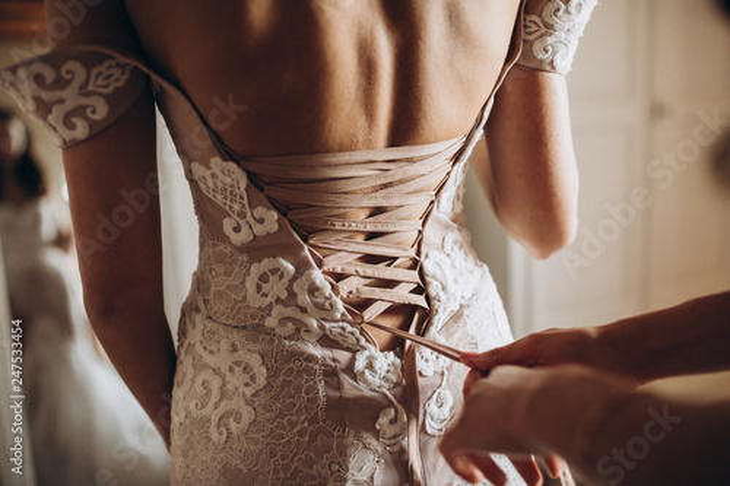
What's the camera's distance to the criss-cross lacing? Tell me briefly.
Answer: Maybe 662 millimetres.
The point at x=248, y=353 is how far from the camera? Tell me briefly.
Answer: Estimated at 660 millimetres.
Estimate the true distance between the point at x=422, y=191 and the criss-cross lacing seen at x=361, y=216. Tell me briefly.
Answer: About 72 millimetres, straight-line.
